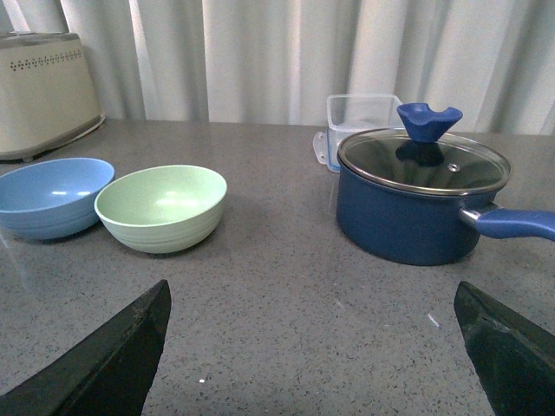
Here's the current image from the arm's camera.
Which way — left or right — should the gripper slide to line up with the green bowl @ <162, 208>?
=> left
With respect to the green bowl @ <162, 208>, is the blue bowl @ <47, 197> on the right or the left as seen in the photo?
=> left
